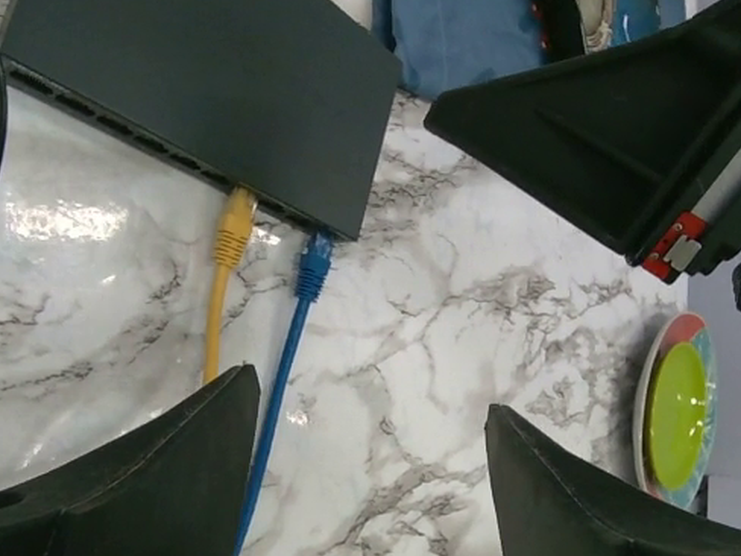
forward reach from fingertips to the yellow plug seen at 234,228 ... 12.1 cm
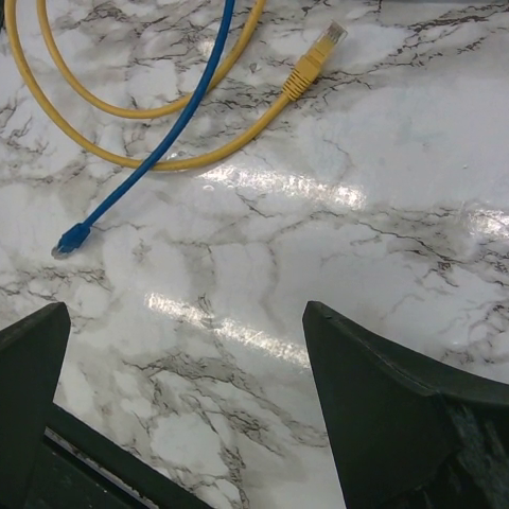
forward reach from fingertips to the yellow plug ... 14.2 cm
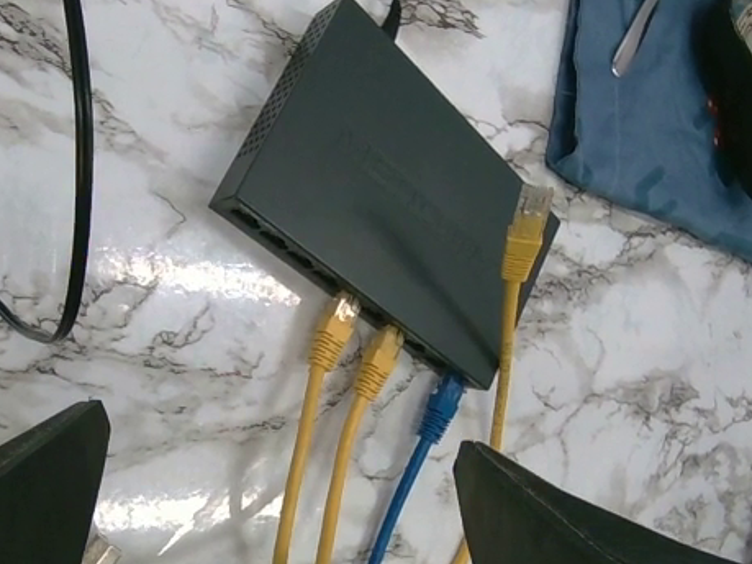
forward reach from fingertips to the yellow plug seen at 533,207 ... 12.0 cm
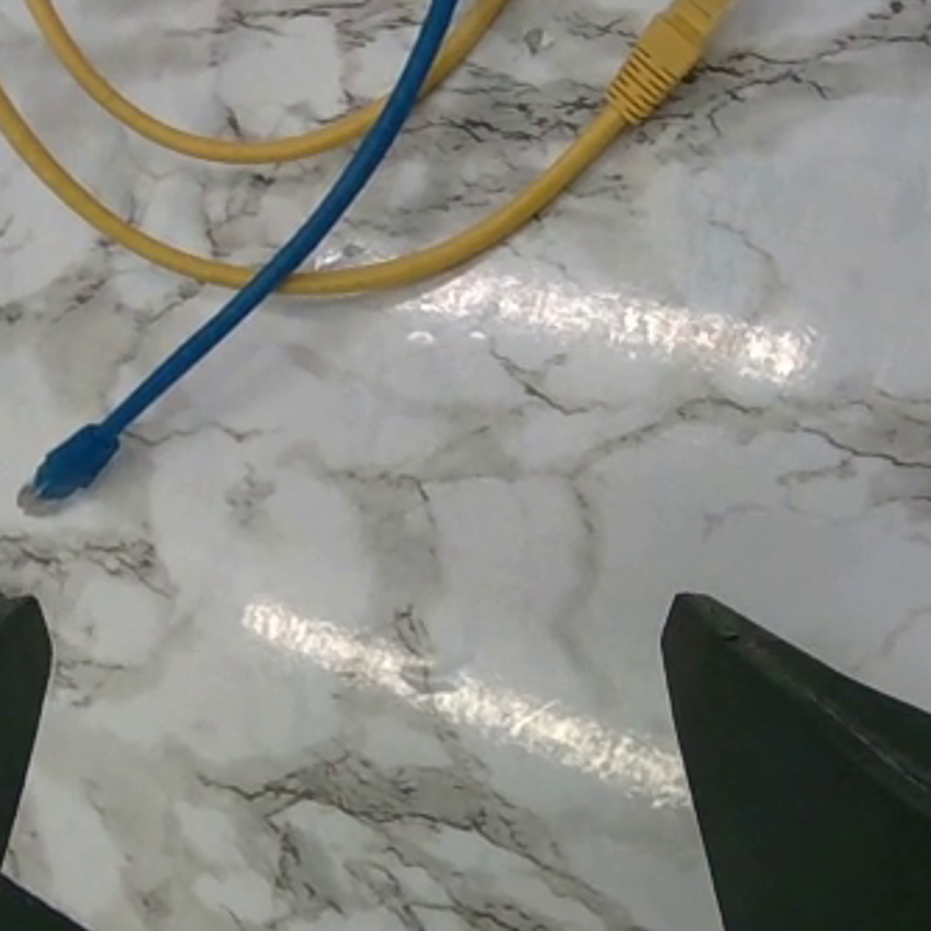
forward reach from fingertips to the yellow plug ... 14.5 cm
